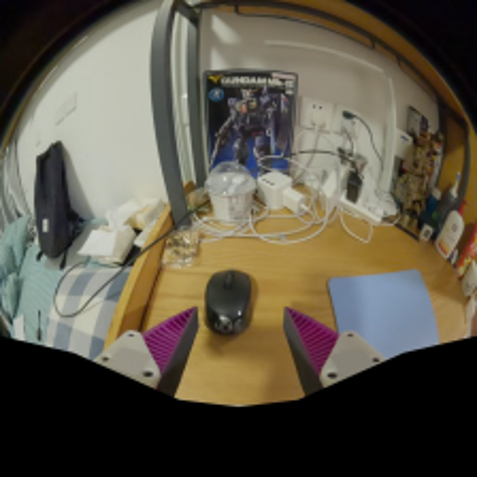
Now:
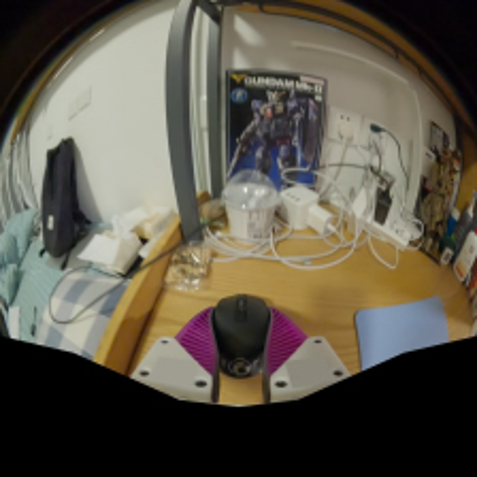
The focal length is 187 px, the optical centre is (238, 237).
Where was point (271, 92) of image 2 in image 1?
[245, 90]
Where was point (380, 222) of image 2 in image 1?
[352, 200]
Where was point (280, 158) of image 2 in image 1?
[255, 148]
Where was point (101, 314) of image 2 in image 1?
[107, 299]
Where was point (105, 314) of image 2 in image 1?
[111, 299]
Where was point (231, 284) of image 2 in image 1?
[217, 260]
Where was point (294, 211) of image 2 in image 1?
[271, 194]
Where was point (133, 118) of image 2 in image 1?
[119, 118]
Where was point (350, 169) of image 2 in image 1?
[322, 154]
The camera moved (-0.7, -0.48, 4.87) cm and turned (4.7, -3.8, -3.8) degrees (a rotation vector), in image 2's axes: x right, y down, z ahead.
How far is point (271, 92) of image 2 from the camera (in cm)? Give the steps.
Same point in image 1: (245, 90)
Lens distortion: too large to triangulate
Estimated depth ≈ 26.1 cm
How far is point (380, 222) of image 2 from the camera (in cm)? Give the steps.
Same point in image 1: (352, 200)
Lens distortion: too large to triangulate
Estimated depth ≈ 32.0 cm
